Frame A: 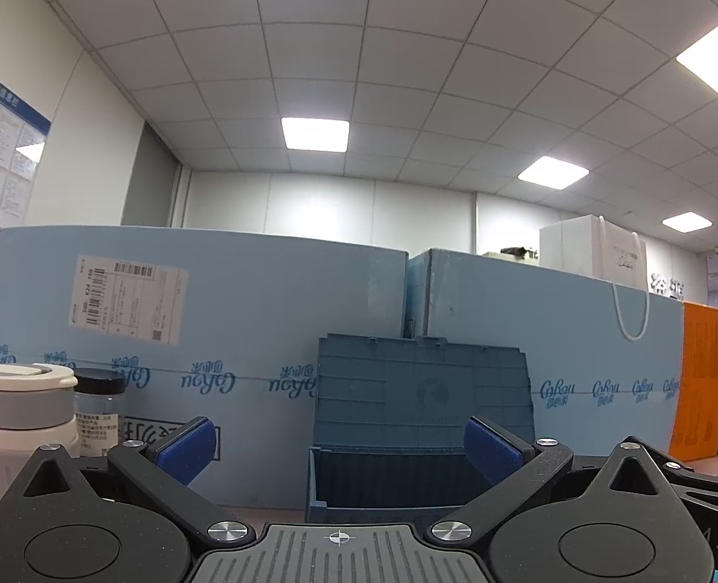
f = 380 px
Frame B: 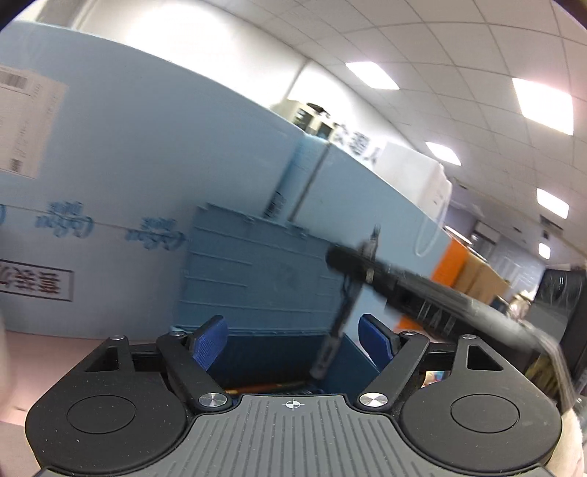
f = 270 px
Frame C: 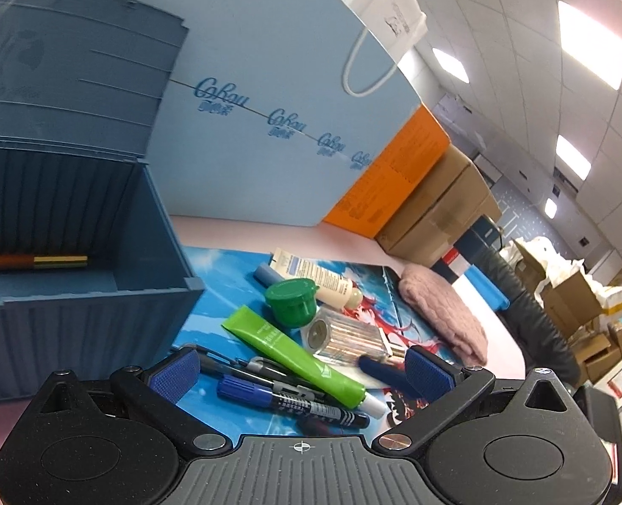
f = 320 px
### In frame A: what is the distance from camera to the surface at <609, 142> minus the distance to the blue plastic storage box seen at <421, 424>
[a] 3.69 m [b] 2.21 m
b

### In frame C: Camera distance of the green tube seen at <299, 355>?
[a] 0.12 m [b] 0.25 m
b

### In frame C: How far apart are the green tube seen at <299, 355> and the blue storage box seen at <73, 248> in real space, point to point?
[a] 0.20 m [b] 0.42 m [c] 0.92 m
a

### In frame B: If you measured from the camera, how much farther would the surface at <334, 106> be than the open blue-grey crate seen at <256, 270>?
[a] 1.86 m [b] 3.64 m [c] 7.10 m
b

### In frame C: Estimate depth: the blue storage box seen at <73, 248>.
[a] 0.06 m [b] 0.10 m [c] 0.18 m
c

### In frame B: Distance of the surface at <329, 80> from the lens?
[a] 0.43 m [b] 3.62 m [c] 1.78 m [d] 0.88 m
b

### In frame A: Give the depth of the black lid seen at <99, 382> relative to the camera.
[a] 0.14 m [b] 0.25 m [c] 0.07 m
b

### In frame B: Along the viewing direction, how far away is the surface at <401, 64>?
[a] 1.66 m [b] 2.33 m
b

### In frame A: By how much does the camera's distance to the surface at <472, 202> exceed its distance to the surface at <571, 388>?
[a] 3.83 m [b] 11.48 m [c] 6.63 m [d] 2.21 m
a

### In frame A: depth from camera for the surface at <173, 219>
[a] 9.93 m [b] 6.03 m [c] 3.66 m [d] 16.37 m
c

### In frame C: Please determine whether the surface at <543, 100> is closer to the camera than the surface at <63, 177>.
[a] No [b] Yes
a

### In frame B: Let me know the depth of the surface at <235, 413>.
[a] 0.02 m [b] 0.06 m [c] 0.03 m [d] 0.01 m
b

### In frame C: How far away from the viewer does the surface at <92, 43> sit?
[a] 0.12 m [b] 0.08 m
a

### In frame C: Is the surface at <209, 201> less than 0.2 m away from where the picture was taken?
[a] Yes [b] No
b

